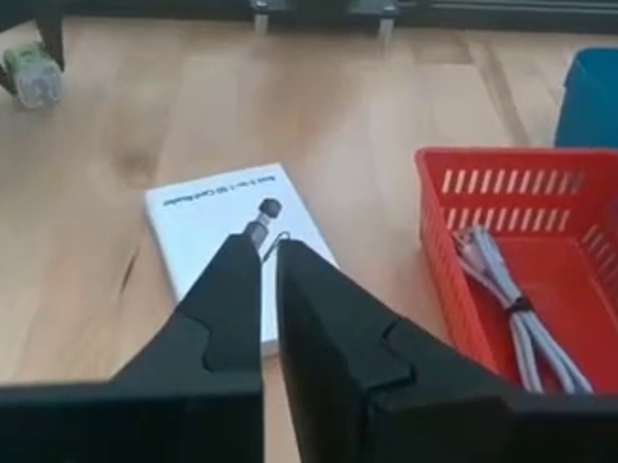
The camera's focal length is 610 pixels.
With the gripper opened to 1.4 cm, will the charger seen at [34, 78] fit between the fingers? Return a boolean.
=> False
